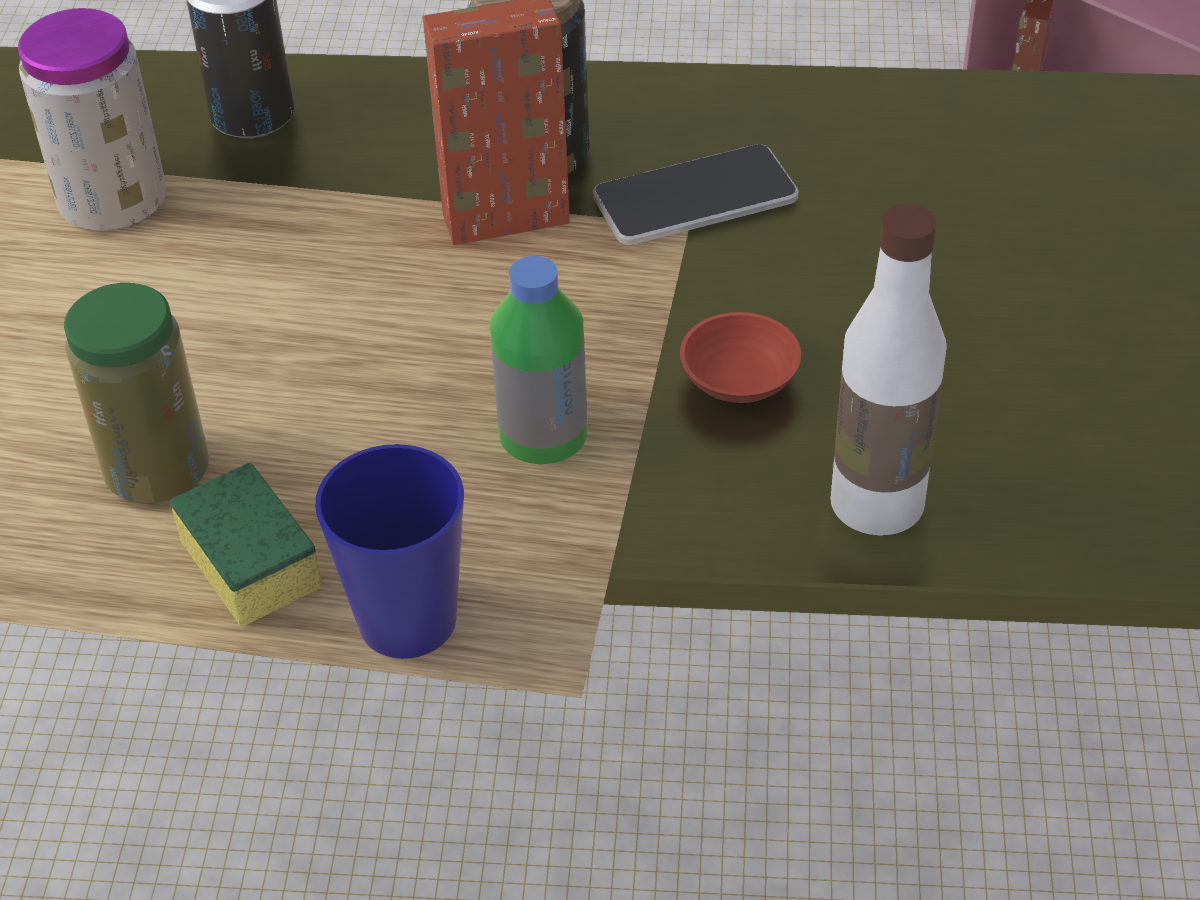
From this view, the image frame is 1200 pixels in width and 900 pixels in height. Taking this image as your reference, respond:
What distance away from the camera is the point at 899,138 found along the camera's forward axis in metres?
1.55

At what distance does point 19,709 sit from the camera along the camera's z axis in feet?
7.51

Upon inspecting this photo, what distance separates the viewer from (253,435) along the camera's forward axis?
52.82 inches

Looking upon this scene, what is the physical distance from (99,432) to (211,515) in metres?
0.09

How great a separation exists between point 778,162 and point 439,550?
52.0 cm

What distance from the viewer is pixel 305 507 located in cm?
129.5

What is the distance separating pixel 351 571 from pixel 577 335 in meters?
0.22

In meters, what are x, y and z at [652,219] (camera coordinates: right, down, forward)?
(0.038, -0.169, 1.474)

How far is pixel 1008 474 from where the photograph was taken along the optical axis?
4.270 feet

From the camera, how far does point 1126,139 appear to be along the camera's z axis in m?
1.54

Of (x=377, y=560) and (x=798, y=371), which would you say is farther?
(x=798, y=371)

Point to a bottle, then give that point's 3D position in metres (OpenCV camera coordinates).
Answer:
(890, 385), at (0.170, -0.038, 1.173)

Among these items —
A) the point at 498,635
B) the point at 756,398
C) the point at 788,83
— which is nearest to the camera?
the point at 498,635

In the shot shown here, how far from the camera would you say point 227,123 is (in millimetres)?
1555

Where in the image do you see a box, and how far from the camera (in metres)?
[498, 118], 1.401 metres

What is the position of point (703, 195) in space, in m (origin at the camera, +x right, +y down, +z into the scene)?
(0.077, -0.189, 1.492)

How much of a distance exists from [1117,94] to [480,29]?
0.54 metres

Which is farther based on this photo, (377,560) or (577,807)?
(577,807)

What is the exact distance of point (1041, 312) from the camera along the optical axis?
1408mm
